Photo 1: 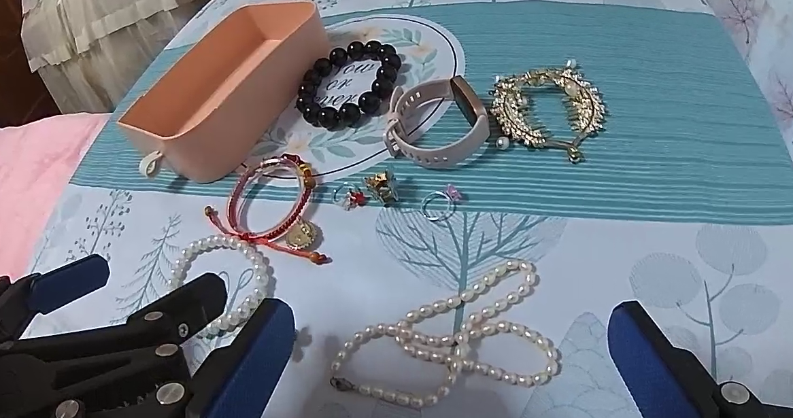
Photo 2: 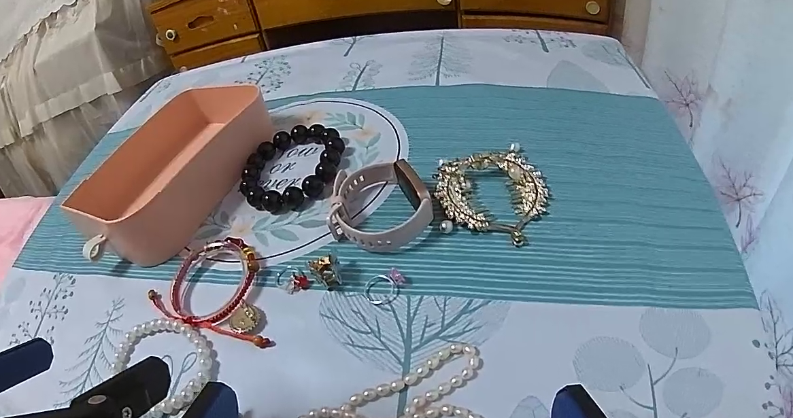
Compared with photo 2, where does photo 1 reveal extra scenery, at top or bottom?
Bottom.
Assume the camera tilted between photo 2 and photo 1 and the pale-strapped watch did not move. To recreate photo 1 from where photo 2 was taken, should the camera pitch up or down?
Down.
